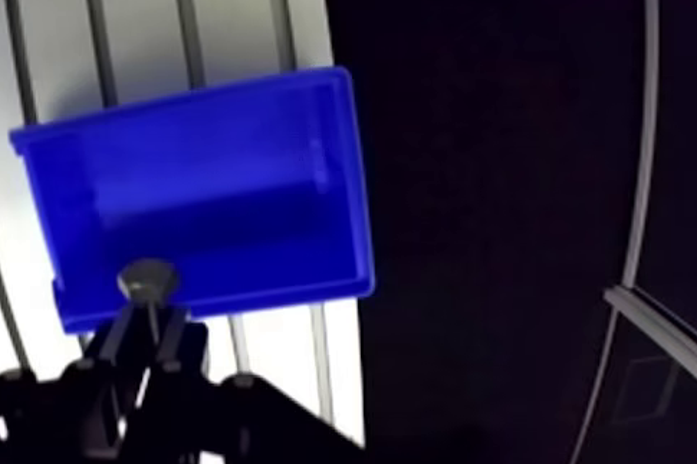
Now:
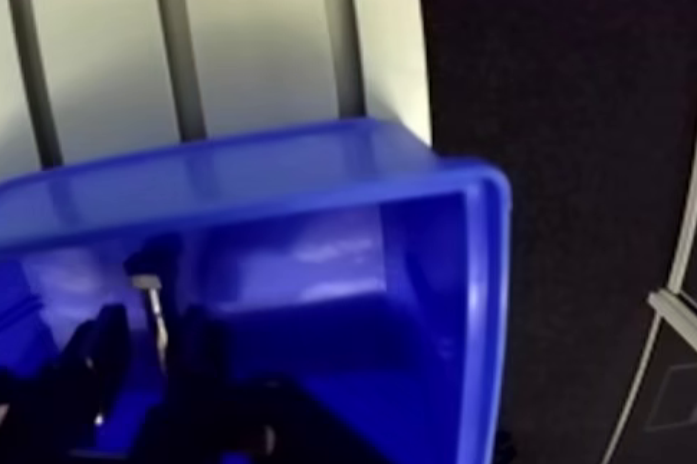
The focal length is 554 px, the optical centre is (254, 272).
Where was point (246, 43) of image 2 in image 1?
[228, 31]
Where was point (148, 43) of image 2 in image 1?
[171, 29]
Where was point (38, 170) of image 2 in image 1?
[101, 108]
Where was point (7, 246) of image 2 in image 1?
[112, 110]
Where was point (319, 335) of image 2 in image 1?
[274, 208]
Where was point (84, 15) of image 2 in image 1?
[134, 14]
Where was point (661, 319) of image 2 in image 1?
[619, 314]
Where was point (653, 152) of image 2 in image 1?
[598, 157]
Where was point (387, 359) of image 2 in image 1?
[318, 222]
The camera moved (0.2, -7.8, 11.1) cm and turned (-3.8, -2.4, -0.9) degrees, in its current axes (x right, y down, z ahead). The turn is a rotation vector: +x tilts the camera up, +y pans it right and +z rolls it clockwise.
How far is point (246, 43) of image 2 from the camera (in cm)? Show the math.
Match in image 1: (228, 31)
Lens distortion: too large to triangulate
Estimated depth ≈ 15.6 cm
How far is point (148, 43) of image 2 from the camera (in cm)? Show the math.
Match in image 1: (171, 29)
Lens distortion: too large to triangulate
Estimated depth ≈ 15.8 cm
